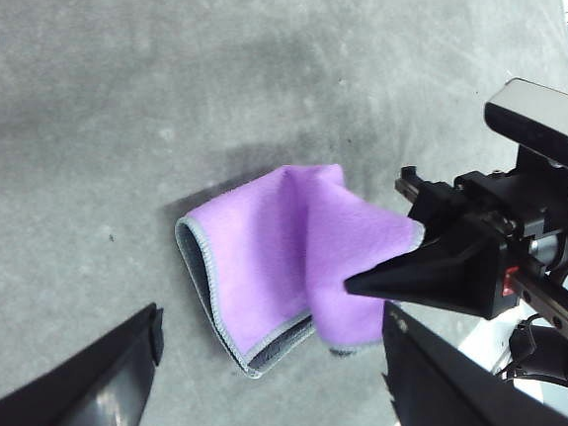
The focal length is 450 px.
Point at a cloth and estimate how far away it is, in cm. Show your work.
Position in the image: (271, 249)
Edge pixels: (270, 173), (351, 351)
Size in the image = sqrt((351 - 270)^2 + (351 - 173)^2) = 196 px
Real size ≈ 12.3 cm
Depth = focal length * real size / size in the image = 450 * 12.3 / 196 = 28.2 cm
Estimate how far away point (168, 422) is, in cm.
26.7
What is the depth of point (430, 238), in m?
0.27
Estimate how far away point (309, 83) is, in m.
0.35
